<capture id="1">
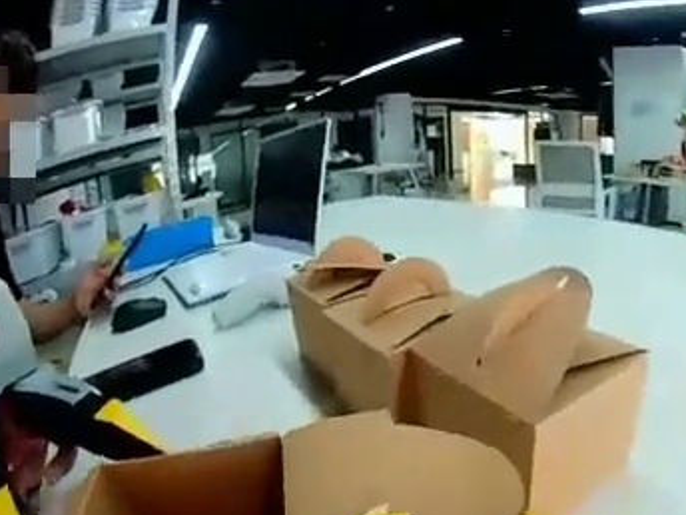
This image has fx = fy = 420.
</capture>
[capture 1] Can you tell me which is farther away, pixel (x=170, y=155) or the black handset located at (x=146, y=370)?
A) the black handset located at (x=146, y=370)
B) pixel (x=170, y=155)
B) pixel (x=170, y=155)
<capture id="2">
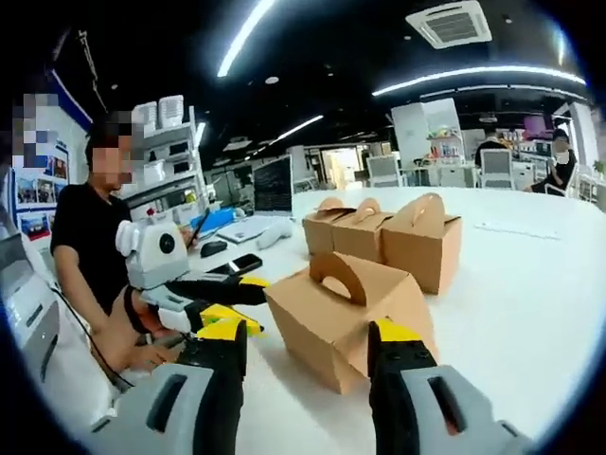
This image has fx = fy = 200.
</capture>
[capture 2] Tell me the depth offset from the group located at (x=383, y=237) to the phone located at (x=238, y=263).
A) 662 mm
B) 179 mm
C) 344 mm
B) 179 mm
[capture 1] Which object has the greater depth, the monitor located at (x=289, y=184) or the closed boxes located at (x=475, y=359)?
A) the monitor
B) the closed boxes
A) the monitor
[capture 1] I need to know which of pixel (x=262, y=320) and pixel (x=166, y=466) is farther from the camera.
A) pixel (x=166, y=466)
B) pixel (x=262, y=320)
B) pixel (x=262, y=320)
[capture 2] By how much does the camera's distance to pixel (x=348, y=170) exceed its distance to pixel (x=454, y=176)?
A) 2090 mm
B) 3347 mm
B) 3347 mm
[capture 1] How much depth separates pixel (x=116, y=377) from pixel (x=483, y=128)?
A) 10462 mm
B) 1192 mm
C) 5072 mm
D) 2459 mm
C) 5072 mm
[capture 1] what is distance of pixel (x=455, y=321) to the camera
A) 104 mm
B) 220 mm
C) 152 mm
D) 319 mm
B) 220 mm
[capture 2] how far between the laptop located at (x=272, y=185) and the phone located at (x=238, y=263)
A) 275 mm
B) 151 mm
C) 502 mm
C) 502 mm
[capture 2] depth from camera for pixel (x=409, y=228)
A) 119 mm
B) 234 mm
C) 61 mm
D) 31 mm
B) 234 mm
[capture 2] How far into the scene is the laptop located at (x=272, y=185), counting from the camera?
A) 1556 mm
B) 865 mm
B) 865 mm
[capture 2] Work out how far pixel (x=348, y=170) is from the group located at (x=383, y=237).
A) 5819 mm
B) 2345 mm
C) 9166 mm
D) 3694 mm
A) 5819 mm
